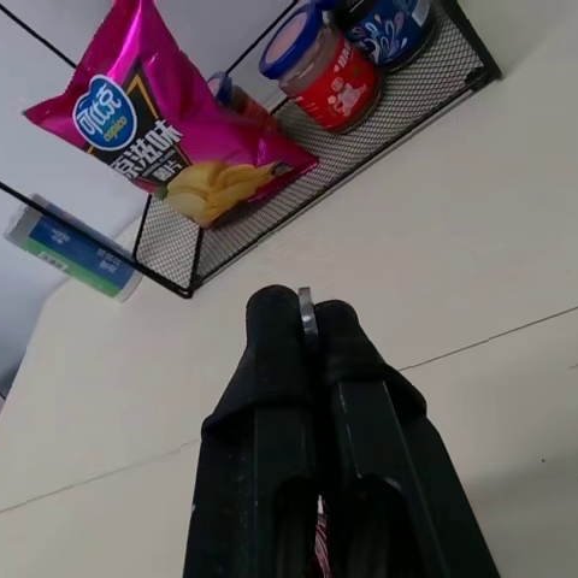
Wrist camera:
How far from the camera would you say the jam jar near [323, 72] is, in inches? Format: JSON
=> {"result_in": 13.0}
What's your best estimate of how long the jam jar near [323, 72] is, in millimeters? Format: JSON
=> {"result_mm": 91}
